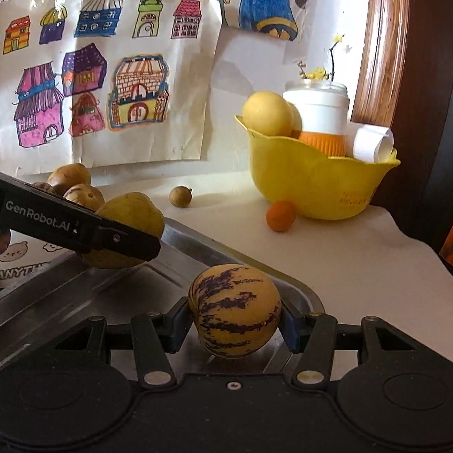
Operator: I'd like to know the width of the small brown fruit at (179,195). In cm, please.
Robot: about 2.7cm
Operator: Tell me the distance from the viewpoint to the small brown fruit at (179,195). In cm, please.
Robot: about 29.7cm
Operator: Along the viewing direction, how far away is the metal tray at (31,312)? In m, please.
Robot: about 0.153m
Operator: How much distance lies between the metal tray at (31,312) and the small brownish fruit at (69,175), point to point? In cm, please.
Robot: about 17.4cm
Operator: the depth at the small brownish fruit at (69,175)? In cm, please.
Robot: about 25.9cm
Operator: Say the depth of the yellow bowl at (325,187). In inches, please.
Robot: about 10.1in
